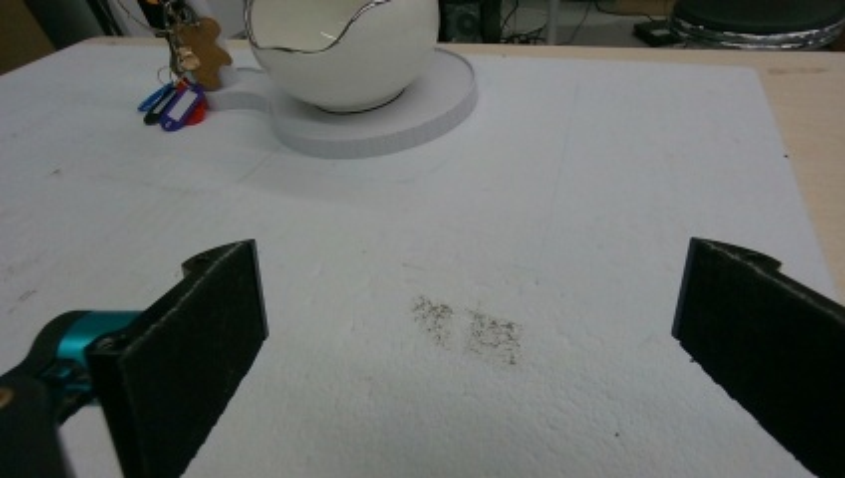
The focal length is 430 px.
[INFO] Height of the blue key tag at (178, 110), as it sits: 2 cm
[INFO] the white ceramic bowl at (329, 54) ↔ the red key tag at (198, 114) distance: 17 cm
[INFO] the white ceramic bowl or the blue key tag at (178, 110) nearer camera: The white ceramic bowl
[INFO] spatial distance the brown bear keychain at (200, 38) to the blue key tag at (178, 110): 6 cm
